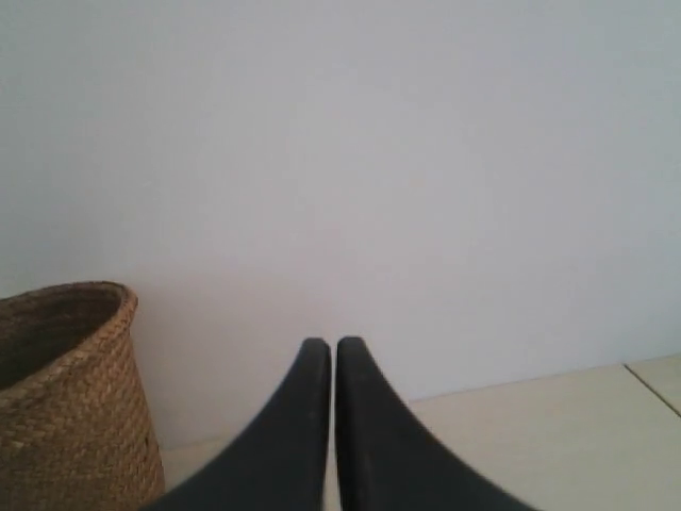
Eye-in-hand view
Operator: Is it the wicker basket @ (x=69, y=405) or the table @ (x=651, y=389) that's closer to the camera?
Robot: The wicker basket.
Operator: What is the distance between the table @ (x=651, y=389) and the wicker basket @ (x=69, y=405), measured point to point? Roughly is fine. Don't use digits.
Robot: Sixty centimetres.
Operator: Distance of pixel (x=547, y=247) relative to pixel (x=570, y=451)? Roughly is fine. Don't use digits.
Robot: Twenty-one centimetres.
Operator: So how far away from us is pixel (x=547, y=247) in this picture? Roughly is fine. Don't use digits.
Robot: Fifty-nine centimetres.
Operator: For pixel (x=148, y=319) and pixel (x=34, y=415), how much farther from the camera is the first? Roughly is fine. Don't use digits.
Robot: Twenty centimetres.
